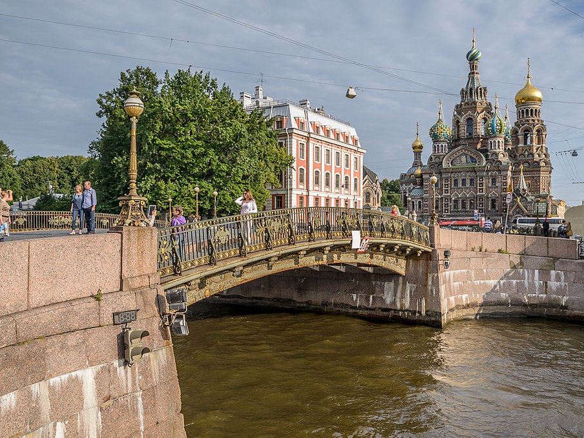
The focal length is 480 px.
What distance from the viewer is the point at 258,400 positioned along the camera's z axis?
10528mm

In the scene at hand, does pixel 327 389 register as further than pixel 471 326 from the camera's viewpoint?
No

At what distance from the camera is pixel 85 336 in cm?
608

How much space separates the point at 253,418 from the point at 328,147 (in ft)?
147

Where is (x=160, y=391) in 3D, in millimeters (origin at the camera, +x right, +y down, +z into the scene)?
(-1907, 2505, 6943)

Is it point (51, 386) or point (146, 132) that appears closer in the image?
point (51, 386)

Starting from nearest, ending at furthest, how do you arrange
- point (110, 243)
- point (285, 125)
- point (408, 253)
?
point (110, 243)
point (408, 253)
point (285, 125)

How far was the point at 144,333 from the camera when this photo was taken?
22.0ft

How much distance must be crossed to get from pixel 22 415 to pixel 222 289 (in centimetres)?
506

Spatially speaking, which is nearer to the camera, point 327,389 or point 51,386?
point 51,386

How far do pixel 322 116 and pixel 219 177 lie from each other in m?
29.1

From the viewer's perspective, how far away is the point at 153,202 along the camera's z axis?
24266 mm

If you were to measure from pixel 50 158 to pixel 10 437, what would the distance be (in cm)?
7881

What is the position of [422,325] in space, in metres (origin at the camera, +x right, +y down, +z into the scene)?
(4.73, 3.86, 17.59)

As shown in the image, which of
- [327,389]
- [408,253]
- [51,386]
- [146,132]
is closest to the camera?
[51,386]

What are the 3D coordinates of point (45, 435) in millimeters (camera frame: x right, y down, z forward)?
(-2792, 2447, 5399)

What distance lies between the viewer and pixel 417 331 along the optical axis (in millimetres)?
16755

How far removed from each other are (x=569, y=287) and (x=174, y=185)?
18.1 metres

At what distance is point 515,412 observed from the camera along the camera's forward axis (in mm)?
10560

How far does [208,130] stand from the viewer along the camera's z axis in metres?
25.6

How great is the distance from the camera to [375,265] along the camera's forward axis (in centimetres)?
1671

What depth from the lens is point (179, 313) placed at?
7.47m

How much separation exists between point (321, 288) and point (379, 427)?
31.4ft
